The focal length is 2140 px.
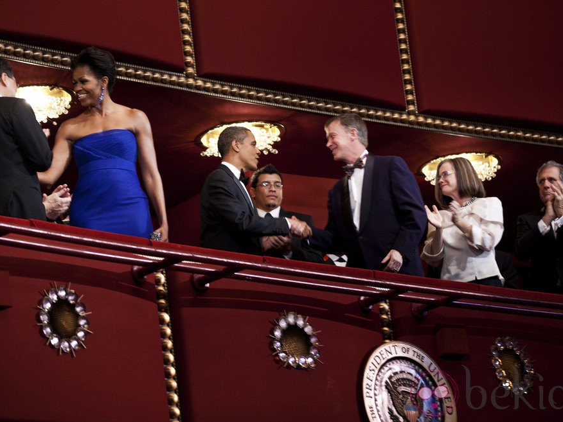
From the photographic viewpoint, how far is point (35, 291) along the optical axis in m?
8.31

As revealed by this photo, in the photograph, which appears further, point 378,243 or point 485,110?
point 485,110

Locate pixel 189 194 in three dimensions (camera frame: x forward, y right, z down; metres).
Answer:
(15.71, -0.67, -0.12)

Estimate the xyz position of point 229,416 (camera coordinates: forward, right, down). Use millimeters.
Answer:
(8773, -212, 842)

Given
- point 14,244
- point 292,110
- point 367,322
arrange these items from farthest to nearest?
point 292,110, point 367,322, point 14,244

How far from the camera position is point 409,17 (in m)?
14.1

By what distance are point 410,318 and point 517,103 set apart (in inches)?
175

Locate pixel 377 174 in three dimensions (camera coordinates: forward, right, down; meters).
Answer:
(10.83, 0.49, -0.19)

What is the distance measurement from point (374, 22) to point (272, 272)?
519 cm

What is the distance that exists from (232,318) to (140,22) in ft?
11.3

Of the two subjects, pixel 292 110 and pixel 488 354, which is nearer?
pixel 488 354

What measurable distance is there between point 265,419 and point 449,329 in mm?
1532

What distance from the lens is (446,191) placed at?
37.4ft

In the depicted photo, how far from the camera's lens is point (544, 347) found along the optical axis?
10631 millimetres

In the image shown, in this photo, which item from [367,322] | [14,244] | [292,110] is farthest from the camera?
[292,110]

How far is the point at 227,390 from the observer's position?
885 cm

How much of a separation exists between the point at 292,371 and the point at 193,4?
13.1 ft

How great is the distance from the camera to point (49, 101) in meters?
12.3

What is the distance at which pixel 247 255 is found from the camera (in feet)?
29.2

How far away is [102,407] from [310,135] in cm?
596

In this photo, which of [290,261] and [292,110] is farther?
[292,110]

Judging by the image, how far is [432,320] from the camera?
10.2m

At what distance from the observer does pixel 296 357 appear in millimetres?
9250
